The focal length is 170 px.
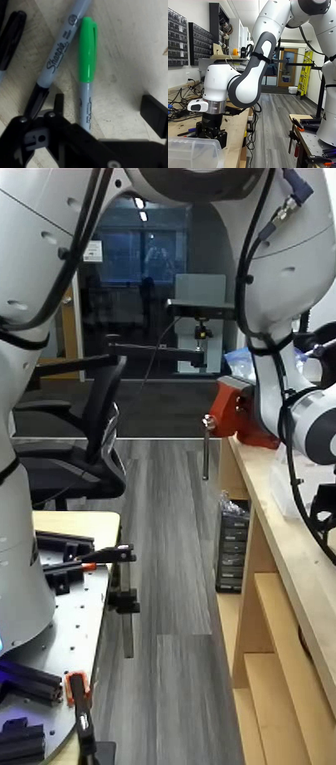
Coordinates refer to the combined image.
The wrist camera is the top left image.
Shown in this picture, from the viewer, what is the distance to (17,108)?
17.0cm

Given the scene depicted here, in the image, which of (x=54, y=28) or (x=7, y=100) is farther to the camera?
(x=7, y=100)

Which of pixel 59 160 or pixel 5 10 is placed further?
pixel 5 10

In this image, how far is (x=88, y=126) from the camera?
165 millimetres

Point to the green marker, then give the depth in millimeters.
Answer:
(87, 51), 130 millimeters

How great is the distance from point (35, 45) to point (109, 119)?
0.102 meters

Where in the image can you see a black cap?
(37, 100)

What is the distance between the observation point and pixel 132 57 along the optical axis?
0.482ft

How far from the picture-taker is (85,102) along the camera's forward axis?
15.3cm

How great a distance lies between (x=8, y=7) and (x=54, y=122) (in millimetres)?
94

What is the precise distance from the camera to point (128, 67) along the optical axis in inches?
5.93

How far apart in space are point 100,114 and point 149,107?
0.046 m

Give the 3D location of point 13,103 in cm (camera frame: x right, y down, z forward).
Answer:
(-7.0, 2.0, 16.7)

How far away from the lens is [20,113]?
17.2cm

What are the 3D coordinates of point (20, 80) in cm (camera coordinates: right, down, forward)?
(-5.9, -0.4, 15.5)

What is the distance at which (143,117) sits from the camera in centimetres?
16.6

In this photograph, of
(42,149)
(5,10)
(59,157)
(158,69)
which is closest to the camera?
(59,157)

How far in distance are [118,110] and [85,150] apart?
9.7 centimetres

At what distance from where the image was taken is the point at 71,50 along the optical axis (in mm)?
143
